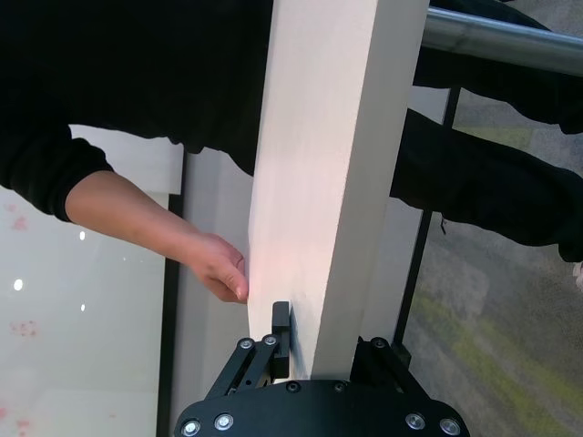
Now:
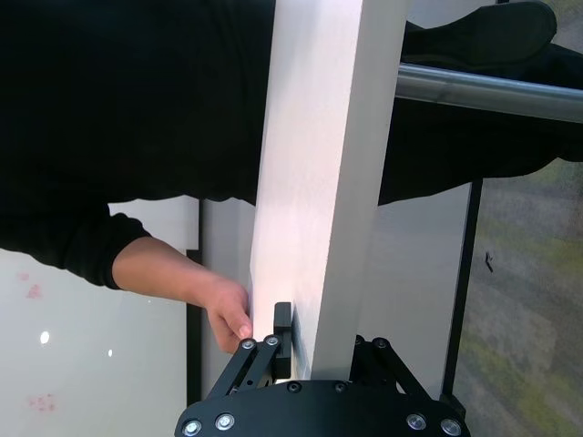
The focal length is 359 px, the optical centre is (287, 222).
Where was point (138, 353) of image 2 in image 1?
[118, 289]
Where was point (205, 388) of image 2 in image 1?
[179, 326]
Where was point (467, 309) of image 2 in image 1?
[422, 268]
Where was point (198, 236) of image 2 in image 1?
[181, 180]
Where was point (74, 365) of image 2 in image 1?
[56, 296]
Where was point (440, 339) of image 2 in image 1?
[396, 294]
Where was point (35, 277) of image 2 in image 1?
[22, 210]
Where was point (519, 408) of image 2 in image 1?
[454, 349]
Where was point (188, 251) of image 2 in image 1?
[170, 196]
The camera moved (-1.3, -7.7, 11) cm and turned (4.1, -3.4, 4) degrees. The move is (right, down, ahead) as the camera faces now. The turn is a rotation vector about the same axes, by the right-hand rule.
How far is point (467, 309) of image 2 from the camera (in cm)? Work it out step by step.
Same point in image 1: (422, 268)
Lens distortion: small
Without the rotation = (422, 268) rotated by (-4.1, 3.4, -4) degrees = (452, 285)
Shift in y = 285 - 309 = -24 px
Pixels from centre = 285 - 222 = 63 px
Depth = (focal length × move down - pixels from centre × move ahead) / shift = (359 × (-7.7) - 63 × 11) / (-24) = (-2764.3 - 693) / (-24) = -3457.3 / (-24) = 144.1 cm
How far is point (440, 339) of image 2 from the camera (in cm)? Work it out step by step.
Same point in image 1: (396, 294)
Lens distortion: small
Without the rotation = (396, 294) rotated by (-4.1, 3.4, -4) degrees = (428, 314)
Shift in y = 314 - 339 = -25 px
Pixels from centre = 314 - 222 = 92 px
Depth = (focal length × move down - pixels from centre × move ahead) / shift = (359 × (-7.7) - 92 × 11) / (-25) = (-2764.3 - 1012) / (-25) = -3776.3 / (-25) = 151.1 cm
